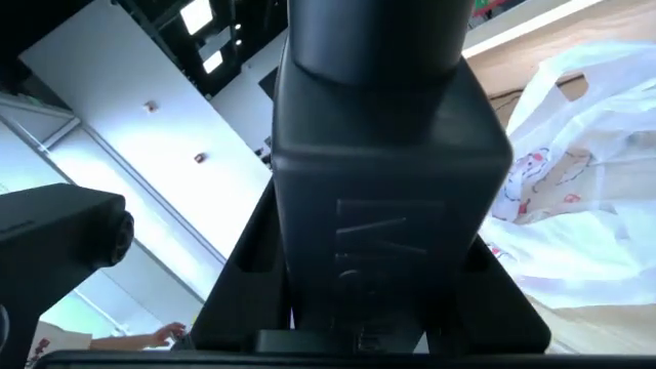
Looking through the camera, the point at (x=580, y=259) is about 29.6 cm away.
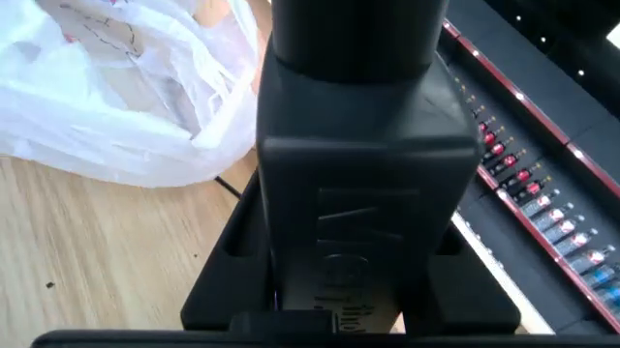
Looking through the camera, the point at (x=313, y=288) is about 8.2 cm away.
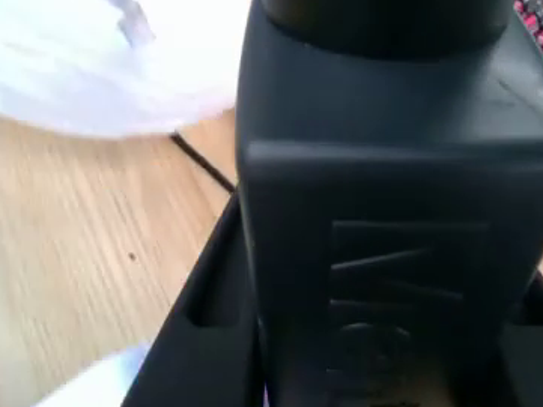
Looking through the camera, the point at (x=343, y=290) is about 6.4 cm away.
